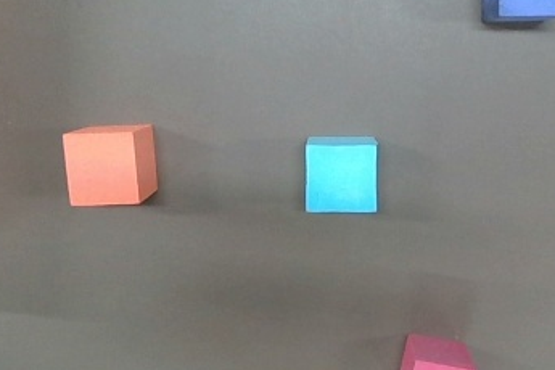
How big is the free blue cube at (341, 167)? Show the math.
Physical span ≈ 6.4 cm
Endpoints: (341, 137), (341, 211)
Span in the image = 211 - 137 = 74 px
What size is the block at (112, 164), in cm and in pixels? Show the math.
Physical span ≈ 7.5 cm
Endpoints: (66, 169), (155, 161)
Span in the image = sqrt((155 - 66)^2 + (169 - 161)^2) = 89 px
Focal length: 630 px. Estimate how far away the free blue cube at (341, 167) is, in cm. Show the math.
Depth = focal length * physical span / span in the image = 630 * 6.4 / 74 = 54.5 cm
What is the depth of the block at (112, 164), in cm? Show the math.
Depth = focal length * physical span / span in the image = 630 * 7.5 / 89 = 53.1 cm
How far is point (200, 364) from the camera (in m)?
0.634
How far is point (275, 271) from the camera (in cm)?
61.3
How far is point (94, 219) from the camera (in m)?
0.598
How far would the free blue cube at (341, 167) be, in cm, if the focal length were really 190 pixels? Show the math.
Depth = focal length * physical span / span in the image = 190 * 6.4 / 74 = 16.4 cm
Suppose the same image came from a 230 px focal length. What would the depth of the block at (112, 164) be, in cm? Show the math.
Depth = focal length * physical span / span in the image = 230 * 7.5 / 89 = 19.4 cm
